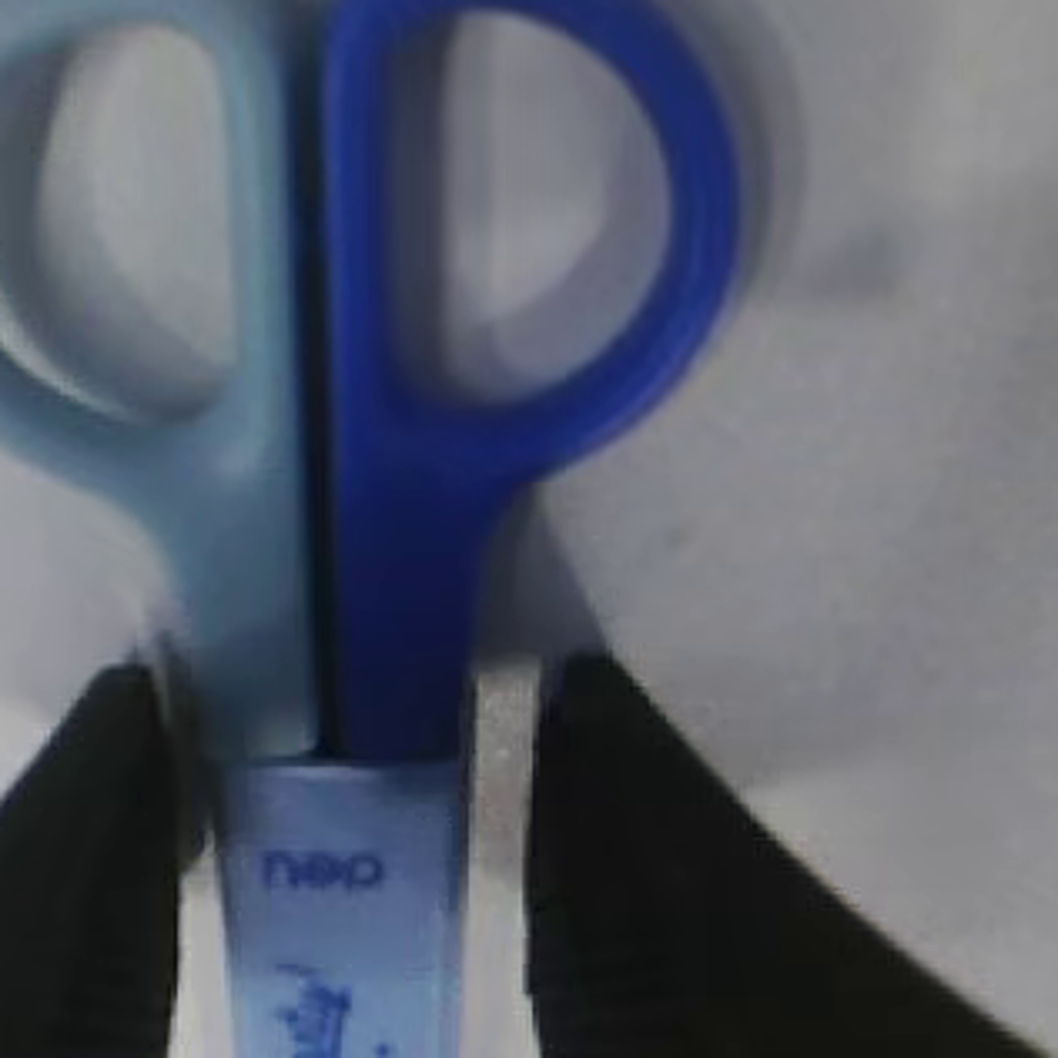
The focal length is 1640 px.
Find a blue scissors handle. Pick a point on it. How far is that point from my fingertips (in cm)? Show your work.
Where the fingertips would meet: pixel (343, 709), depth ≈ 12.1 cm
Blue scissors handle: pixel (430, 470), depth ≈ 10.6 cm
Forward = object depth - fingertip depth = 10.6 - 12.1 = -1.5 cm
Right of the fingertips ≈ 0.6 cm
Down from the fingertips ≈ -1.9 cm
Total distance = √(forward² + right² + down²) = √((-1.5)² + 0.6² + (-1.9)²) = 2.5 cm
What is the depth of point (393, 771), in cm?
11.2
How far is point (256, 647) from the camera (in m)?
0.11
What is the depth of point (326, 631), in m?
0.11
